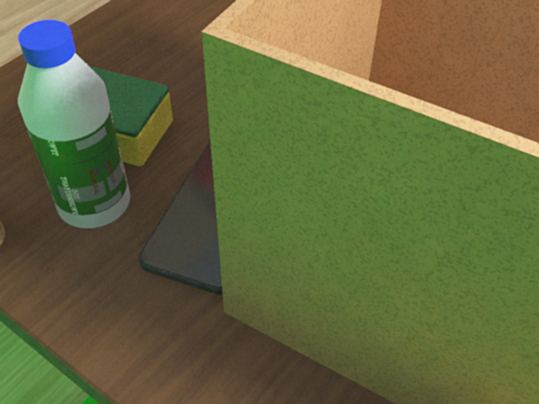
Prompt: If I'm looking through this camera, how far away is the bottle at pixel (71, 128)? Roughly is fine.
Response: 0.40 m

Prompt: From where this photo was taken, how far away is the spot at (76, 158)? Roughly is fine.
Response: 0.42 m

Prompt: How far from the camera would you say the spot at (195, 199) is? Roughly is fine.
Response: 0.49 m

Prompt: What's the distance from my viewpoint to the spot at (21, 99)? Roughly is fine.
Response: 0.40 m

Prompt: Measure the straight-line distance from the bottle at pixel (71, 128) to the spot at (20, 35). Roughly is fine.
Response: 0.06 m

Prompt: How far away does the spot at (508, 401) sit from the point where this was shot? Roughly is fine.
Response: 0.33 m

